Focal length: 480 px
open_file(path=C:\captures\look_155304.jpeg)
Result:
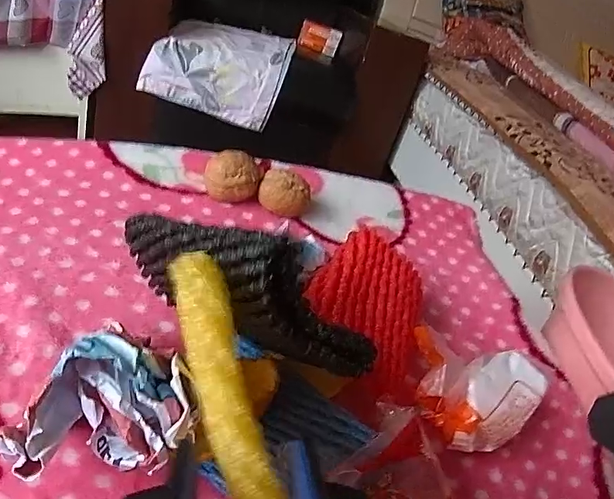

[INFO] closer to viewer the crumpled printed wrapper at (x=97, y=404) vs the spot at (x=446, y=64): The crumpled printed wrapper at (x=97, y=404)
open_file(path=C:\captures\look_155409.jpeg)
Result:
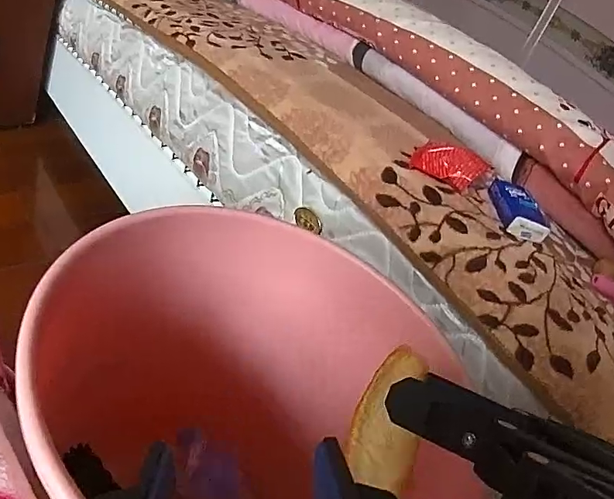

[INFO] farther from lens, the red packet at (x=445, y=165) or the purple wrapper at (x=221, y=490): The red packet
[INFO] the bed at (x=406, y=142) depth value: 57.7 cm
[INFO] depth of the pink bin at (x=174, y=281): 26.2 cm
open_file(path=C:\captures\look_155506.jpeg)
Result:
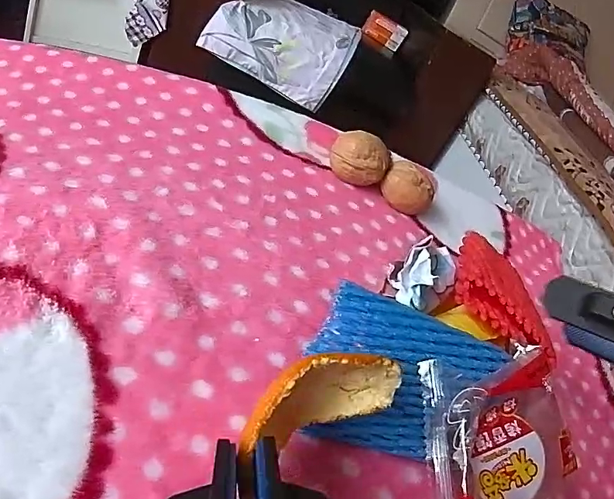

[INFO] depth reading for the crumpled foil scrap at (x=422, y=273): 21.4 cm
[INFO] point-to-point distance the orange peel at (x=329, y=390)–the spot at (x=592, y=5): 222.6 cm
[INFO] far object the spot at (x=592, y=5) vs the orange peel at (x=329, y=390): The spot at (x=592, y=5)
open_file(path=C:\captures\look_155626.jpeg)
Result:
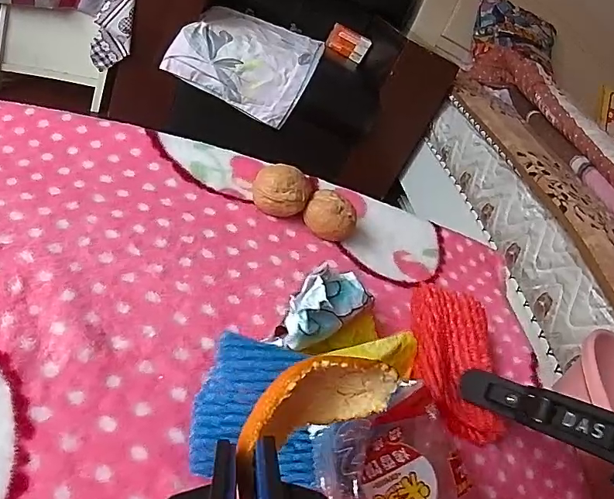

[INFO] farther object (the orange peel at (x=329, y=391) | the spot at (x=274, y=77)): The spot at (x=274, y=77)
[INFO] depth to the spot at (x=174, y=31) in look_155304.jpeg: 126.4 cm
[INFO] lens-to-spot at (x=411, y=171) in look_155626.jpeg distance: 150.4 cm
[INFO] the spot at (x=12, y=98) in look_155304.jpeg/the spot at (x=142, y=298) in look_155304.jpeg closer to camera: The spot at (x=142, y=298) in look_155304.jpeg
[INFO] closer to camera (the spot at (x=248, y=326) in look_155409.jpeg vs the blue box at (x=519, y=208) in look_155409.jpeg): The spot at (x=248, y=326) in look_155409.jpeg
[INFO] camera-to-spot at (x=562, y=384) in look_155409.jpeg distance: 37.9 cm
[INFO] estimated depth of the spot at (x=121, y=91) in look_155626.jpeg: 126.2 cm
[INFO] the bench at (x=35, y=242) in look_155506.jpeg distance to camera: 16.7 cm
